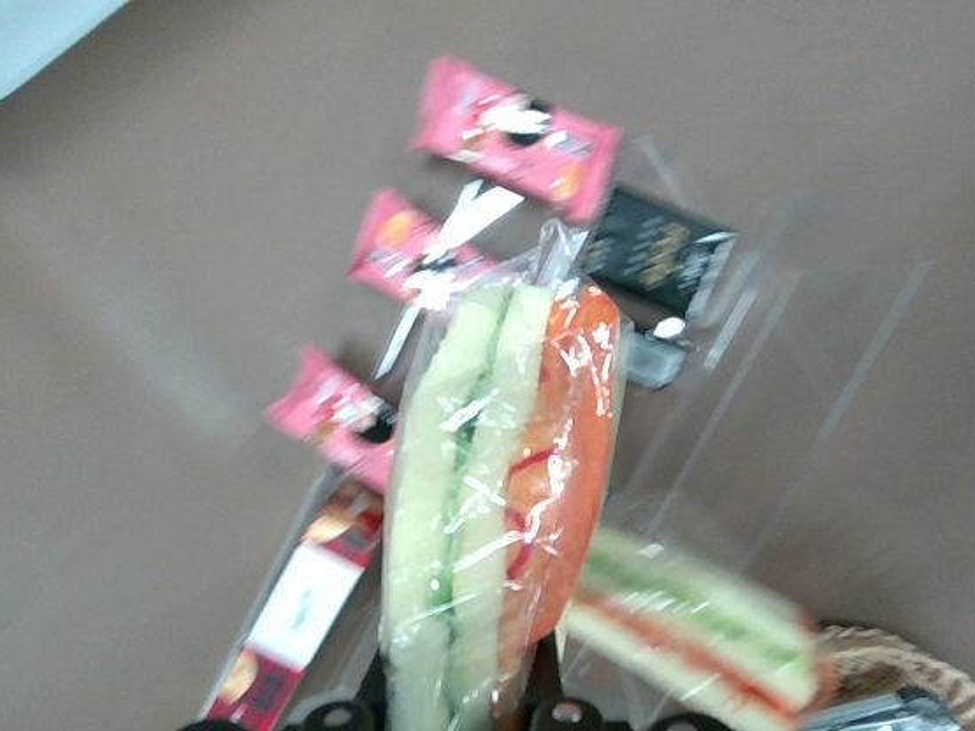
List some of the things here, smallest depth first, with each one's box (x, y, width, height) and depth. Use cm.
black snack packet: [583, 186, 153, 132], 36.4 cm
pink snack packet: [411, 56, 211, 167], 40.6 cm
pink snack packet: [348, 188, 147, 114], 41.6 cm
pink snack packet: [265, 346, 132, 148], 43.3 cm

